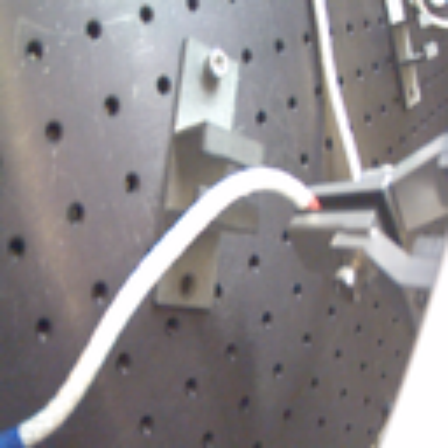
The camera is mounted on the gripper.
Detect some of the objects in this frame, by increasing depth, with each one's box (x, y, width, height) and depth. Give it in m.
1. gray metal bracket: [154, 38, 108, 270], 0.127 m
2. metal screw: [206, 49, 22, 31], 0.156 m
3. gray metal bracket: [385, 0, 53, 108], 0.276 m

